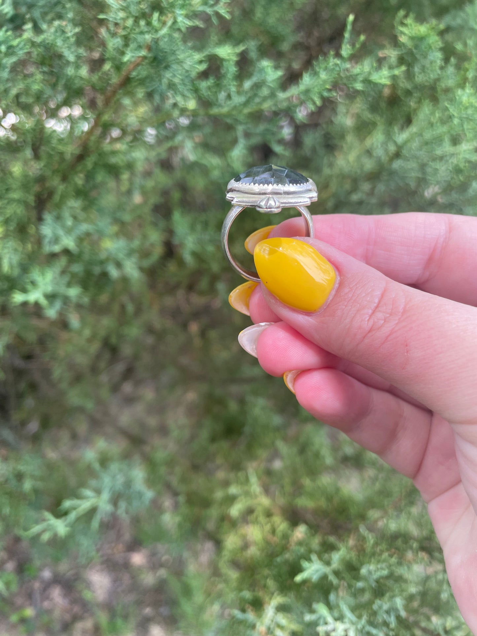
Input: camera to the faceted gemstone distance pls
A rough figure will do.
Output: Roughly 10 cm from the viewpoint.
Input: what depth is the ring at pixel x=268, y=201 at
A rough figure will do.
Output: I'd estimate 10 cm.
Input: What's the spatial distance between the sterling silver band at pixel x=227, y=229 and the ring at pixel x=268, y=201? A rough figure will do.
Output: Roughly 2 cm in a straight line.
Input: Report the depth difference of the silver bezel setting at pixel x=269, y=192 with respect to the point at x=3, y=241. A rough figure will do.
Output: Around -3 cm, I think.
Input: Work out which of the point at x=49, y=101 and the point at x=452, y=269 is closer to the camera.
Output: Looks like the point at x=49, y=101.
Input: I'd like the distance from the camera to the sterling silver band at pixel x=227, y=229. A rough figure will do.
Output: The camera is 11 cm from the sterling silver band at pixel x=227, y=229.
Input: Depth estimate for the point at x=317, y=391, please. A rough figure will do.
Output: 13 cm.
